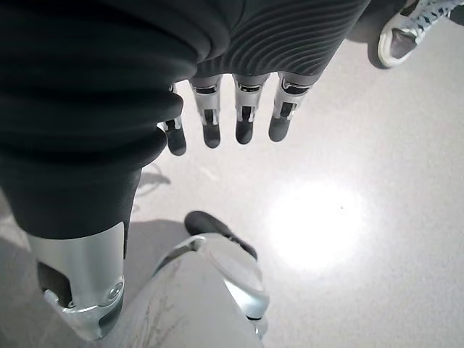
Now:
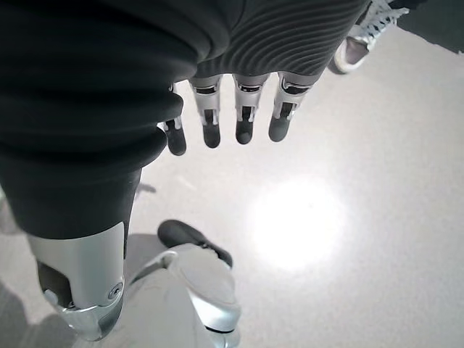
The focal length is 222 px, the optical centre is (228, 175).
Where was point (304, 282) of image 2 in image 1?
[329, 285]
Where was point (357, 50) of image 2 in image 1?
[404, 43]
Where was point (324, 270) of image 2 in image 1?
[352, 274]
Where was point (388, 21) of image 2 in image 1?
[441, 12]
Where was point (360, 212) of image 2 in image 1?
[396, 217]
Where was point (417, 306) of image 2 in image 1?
[452, 321]
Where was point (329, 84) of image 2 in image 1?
[370, 79]
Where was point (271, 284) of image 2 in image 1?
[294, 284]
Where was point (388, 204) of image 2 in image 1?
[427, 210]
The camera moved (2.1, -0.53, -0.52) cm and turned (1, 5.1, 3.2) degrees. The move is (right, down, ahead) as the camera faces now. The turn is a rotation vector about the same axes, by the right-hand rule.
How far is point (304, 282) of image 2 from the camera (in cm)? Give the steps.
Match in image 1: (329, 285)
Lens distortion: small
With the camera's turn undone = (329, 285) rotated by (-1, -5.1, -3.2) degrees = (313, 281)
Disparity in x = 313 - 304 = 9 px, too small to triangulate
Estimated depth ≈ 55.5 cm
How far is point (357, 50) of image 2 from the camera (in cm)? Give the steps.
Match in image 1: (404, 43)
Lens distortion: small
With the camera's turn undone = (404, 43) rotated by (-1, -5.1, -3.2) degrees = (366, 48)
Disparity in x = 366 - 357 = 9 px, too small to triangulate
Estimated depth ≈ 58.8 cm
